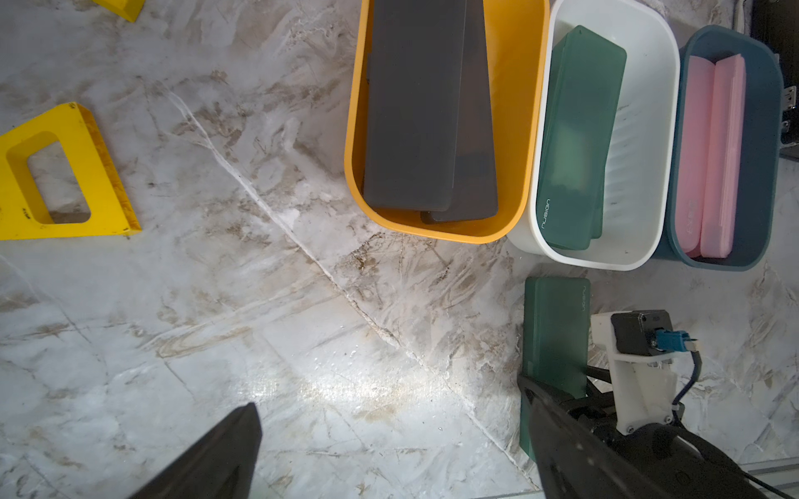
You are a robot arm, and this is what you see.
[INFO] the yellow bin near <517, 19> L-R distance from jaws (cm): right 12
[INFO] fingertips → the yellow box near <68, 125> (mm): 305
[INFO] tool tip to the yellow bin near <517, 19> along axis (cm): 28
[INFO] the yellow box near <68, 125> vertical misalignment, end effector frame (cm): up 8
